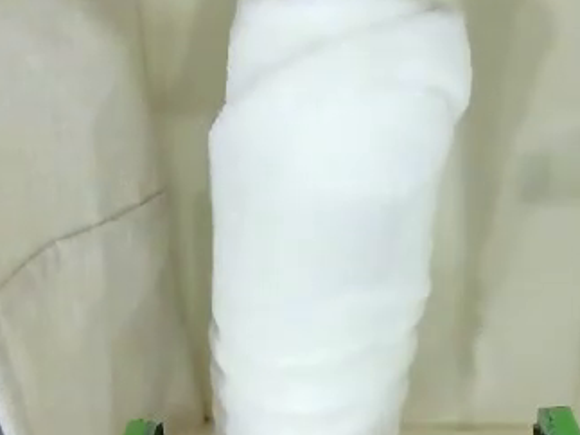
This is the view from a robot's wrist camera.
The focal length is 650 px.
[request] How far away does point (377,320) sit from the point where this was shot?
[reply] About 0.225 meters.
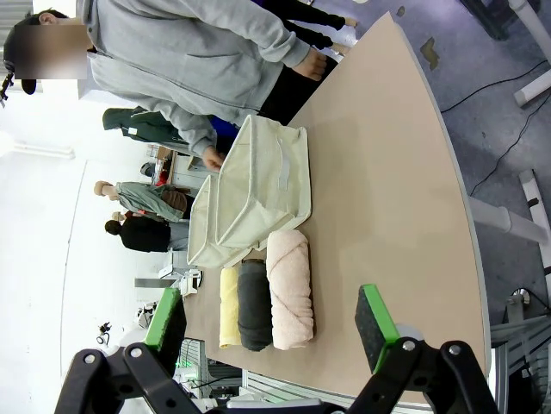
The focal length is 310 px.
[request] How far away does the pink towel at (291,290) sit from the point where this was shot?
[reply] About 0.526 meters.
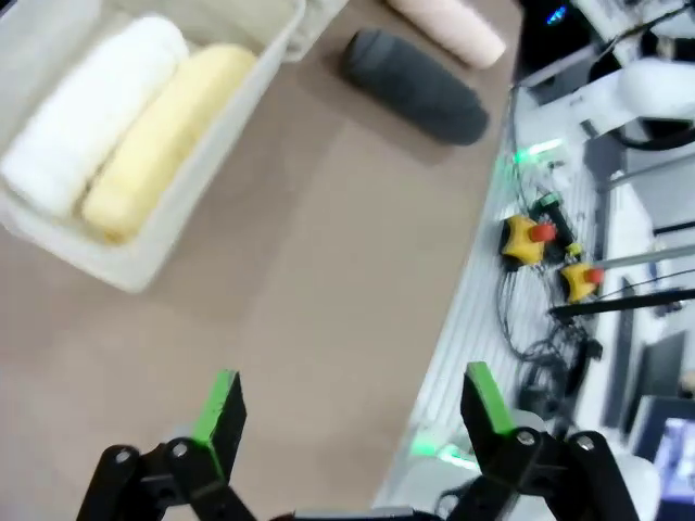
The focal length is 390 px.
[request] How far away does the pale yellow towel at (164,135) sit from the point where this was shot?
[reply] About 0.283 meters.
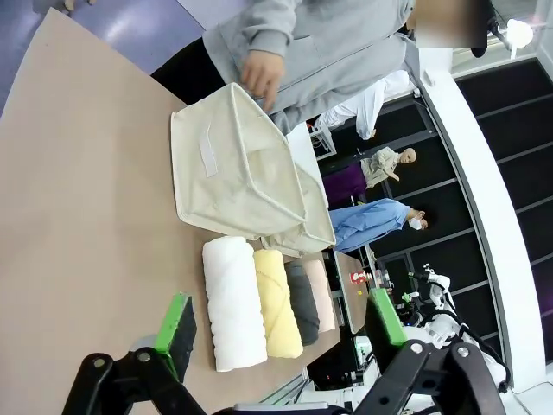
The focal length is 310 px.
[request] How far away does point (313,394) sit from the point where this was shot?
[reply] About 0.989 meters.
